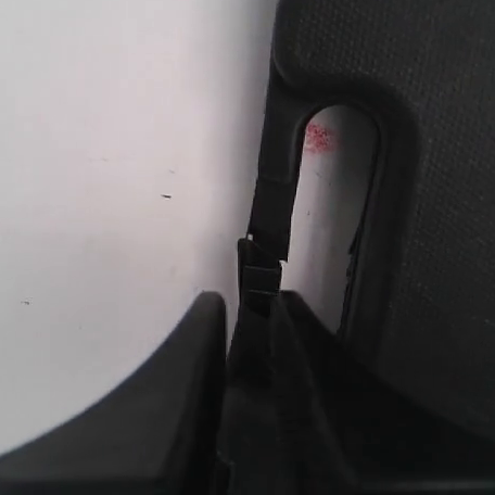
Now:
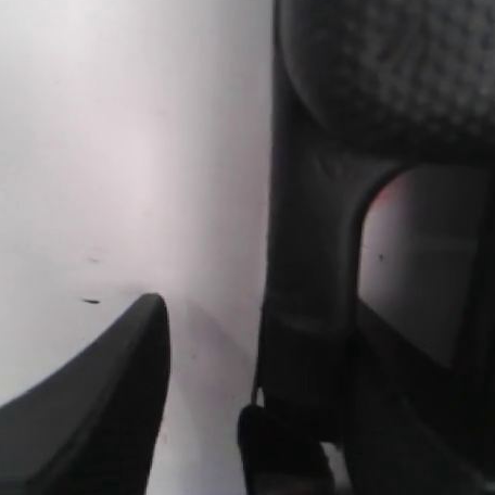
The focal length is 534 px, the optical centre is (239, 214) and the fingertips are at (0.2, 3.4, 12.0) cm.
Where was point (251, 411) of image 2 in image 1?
[245, 240]
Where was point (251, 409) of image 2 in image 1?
[244, 240]
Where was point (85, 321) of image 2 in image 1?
[161, 209]
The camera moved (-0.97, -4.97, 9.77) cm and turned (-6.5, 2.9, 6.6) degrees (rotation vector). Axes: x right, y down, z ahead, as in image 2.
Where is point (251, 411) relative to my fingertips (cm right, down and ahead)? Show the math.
In image 1: (245, 240)
Lens distortion: small
Without the rotation = (245, 240) rotated by (6.5, -2.9, -6.6) degrees = (217, 180)
Disparity in y = 180 − 411 = -231 px
Pixels from centre = 180 − 214 = -34 px
Depth = (focal length × move down − pixels from centre × move ahead) ÷ disparity = (534 × (-4.97) − (-34) × 9.77) ÷ (-231) = (-2653.98 − (-332.18)) ÷ (-231) = -2321.8 ÷ (-231) = 10.1 cm
Right of the camera = (x − centre x) × depth ÷ focal length = (251 − 239) × 10.1 ÷ 534 = 0.2 cm
Down from the camera = (y − centre y) × depth ÷ focal length = (411 − 214) × 10.1 ÷ 534 = 3.7 cm
From the fingertips = (right, down, depth) − fingertips = (0.2, 3.7, 10.1) − (0.2, 3.4, 12.0) = (0.0, 0.3, -1.9) cm
Is that point where the fingertips would close? yes
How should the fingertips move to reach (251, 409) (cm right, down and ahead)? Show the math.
In image 1: (244, 240)
Lens distortion: small
Without the rotation = (244, 240) rotated by (6.5, -2.9, -6.6) degrees = (216, 180)
Disparity in y = 180 − 409 = -229 px
Pixels from centre = 180 − 214 = -34 px
Depth = (focal length × move down − pixels from centre × move ahead) ÷ disparity = (534 × (-4.97) − (-34) × 9.77) ÷ (-229) = (-2653.98 − (-332.18)) ÷ (-229) = -2321.8 ÷ (-229) = 10.1 cm
Right of the camera = (x − centre x) × depth ÷ focal length = (251 − 239) × 10.1 ÷ 534 = 0.2 cm
Down from the camera = (y − centre y) × depth ÷ focal length = (409 − 214) × 10.1 ÷ 534 = 3.7 cm
From the fingertips = (right, down, depth) − fingertips = (0.2, 3.7, 10.1) − (0.2, 3.4, 12.0) = (0.0, 0.3, -1.9) cm
Is that point where the fingertips would close? yes
